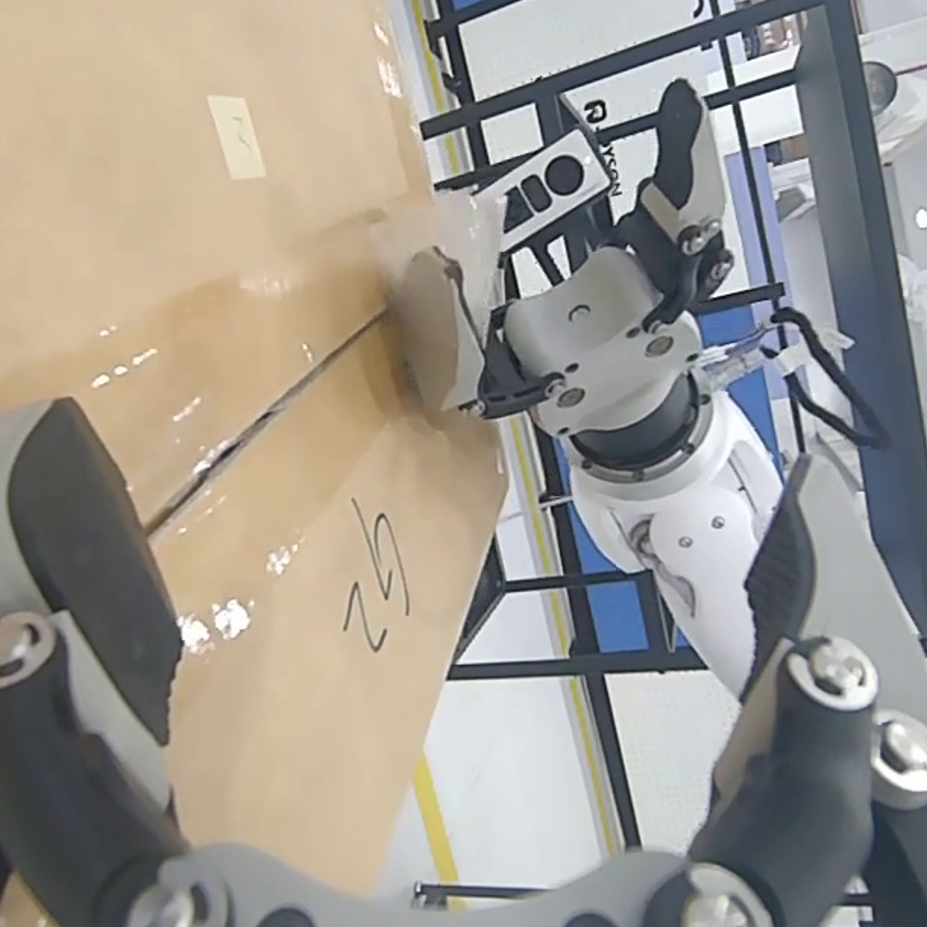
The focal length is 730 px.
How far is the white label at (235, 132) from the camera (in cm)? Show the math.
Actual size ~ 2.0 cm
Opposite edges: (225, 97), (250, 178)
Size in pixels = sqrt((250 - 225)**2 + (178 - 97)**2) = 85 px
Depth = focal length * actual size / size in pixels = 730 * 2.0 / 85 = 17.2 cm
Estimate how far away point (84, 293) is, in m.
0.123
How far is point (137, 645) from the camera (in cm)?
8.8
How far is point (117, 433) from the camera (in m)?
0.126
